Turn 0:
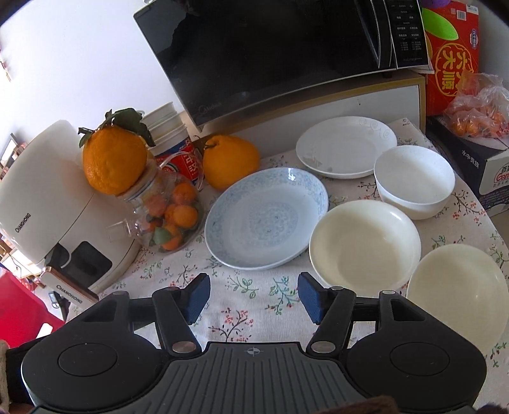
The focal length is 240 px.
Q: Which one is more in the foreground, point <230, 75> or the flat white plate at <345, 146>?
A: Point <230, 75>
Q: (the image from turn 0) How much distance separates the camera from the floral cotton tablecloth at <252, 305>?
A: 0.268m
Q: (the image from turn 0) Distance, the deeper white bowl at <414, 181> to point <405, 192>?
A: 0.026m
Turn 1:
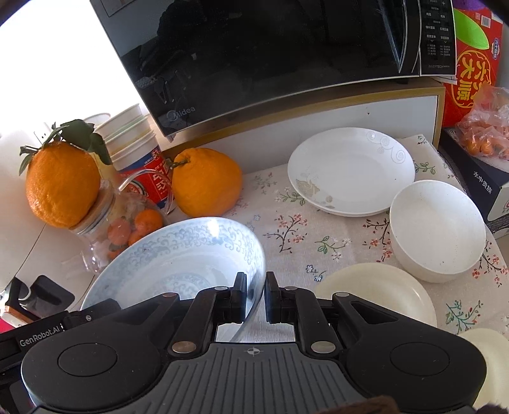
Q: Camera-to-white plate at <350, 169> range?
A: 0.321m
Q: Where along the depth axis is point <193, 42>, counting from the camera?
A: 0.211m
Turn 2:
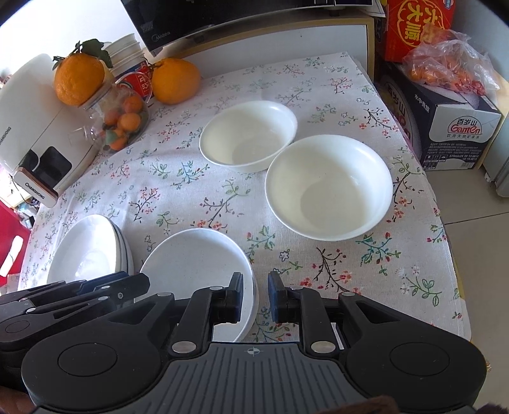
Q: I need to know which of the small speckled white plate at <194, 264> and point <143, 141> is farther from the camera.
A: Point <143, 141>
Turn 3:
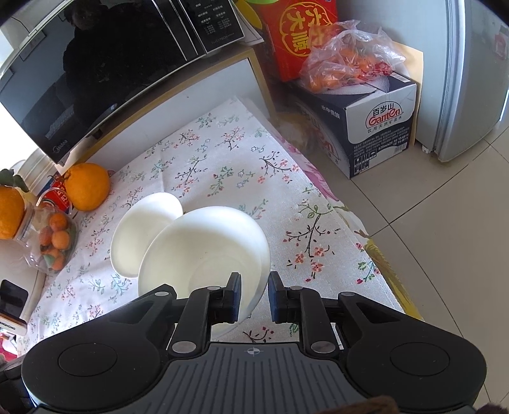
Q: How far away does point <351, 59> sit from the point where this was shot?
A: 0.421m
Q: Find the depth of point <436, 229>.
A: 0.476m
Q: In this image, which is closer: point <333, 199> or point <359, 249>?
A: Point <359, 249>
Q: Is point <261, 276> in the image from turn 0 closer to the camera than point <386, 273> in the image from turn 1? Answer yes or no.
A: No
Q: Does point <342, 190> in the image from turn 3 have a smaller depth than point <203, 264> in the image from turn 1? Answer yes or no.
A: No
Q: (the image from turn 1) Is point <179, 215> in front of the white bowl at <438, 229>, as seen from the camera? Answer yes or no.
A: No
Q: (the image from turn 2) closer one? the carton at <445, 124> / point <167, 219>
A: Point <167, 219>
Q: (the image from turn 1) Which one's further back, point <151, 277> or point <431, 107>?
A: Point <431, 107>
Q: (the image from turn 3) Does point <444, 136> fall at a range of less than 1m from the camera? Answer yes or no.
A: Yes
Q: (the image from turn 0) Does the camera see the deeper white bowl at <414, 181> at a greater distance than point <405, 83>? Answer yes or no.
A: No
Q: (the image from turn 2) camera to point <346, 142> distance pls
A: 0.221m
